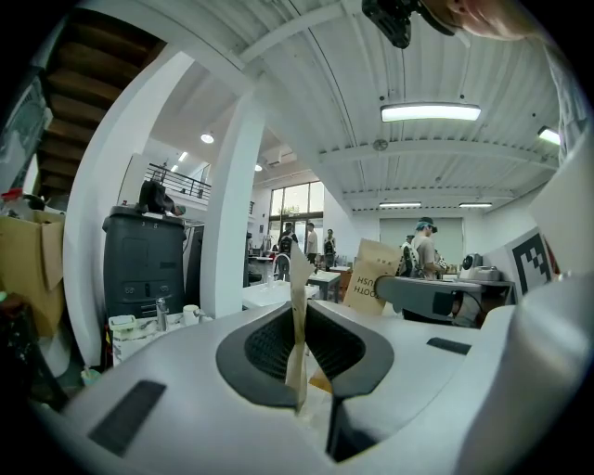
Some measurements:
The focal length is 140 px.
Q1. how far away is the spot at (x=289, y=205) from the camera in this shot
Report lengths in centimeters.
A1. 686 centimeters

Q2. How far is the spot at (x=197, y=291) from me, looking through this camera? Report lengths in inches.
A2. 44 inches

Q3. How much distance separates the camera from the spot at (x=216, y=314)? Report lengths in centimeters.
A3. 71 centimeters

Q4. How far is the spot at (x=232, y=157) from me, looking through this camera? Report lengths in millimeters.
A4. 811 millimeters

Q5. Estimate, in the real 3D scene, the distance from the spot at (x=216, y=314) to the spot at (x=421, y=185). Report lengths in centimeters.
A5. 446 centimeters

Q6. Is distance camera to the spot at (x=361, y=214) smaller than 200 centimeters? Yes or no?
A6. no

